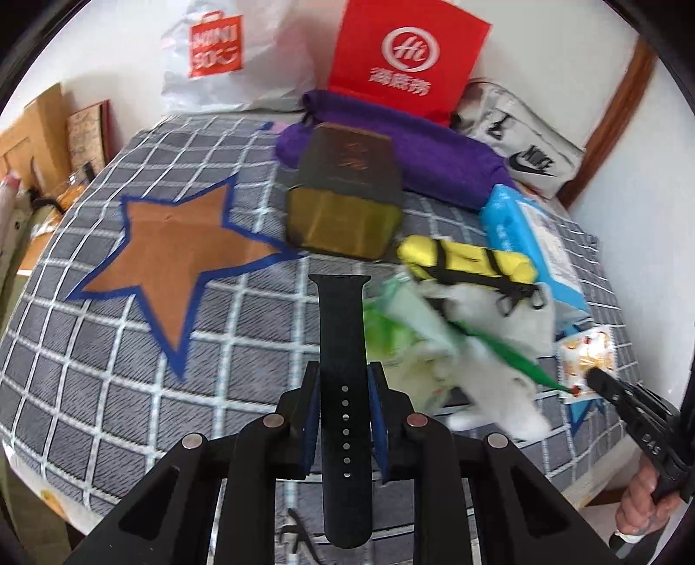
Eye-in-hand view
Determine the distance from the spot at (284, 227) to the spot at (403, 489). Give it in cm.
About 21.3 cm.
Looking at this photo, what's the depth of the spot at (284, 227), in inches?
About 8.4 in.
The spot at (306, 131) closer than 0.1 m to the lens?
No.
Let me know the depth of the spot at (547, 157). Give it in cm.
About 37.5 cm.
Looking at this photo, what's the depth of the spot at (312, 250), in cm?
About 20.8 cm.
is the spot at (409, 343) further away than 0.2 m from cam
No.
